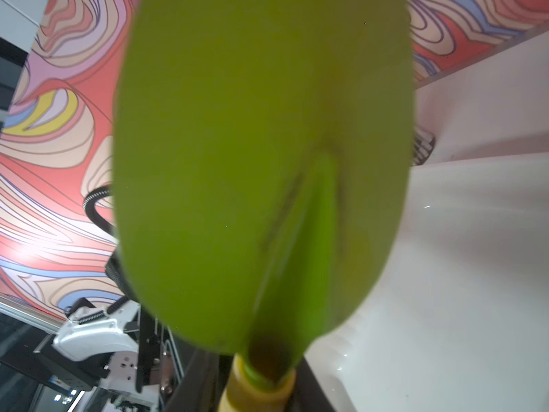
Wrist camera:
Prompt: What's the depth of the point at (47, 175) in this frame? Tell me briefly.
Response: Close to 57.6 centimeters.

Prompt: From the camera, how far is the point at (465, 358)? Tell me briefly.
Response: The depth is 25.0 centimeters.

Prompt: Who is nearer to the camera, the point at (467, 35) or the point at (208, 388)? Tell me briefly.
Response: The point at (208, 388) is closer.

